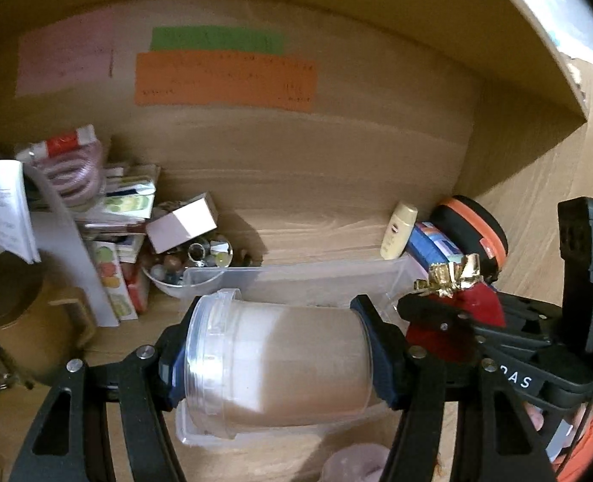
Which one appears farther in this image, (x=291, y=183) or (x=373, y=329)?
(x=291, y=183)

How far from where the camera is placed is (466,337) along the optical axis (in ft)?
0.373

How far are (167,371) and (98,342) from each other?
0.234 metres

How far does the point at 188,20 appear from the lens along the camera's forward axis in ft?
0.596

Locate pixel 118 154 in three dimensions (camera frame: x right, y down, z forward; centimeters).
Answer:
(-20.6, -10.0, 24.1)

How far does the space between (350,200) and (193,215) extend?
23.1 cm

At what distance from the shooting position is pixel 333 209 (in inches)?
15.05

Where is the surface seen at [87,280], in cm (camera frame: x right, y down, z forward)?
(-19.6, 4.0, 18.7)

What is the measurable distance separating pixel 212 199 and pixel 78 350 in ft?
0.800

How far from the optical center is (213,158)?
28.7cm

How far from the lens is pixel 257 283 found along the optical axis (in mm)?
262

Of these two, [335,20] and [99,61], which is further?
[335,20]

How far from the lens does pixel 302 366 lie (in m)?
0.082

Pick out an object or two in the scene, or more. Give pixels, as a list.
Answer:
- clear plastic jar (283, 367)

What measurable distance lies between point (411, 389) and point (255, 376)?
5.0 centimetres

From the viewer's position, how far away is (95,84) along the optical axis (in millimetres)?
183

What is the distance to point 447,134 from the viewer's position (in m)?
0.361
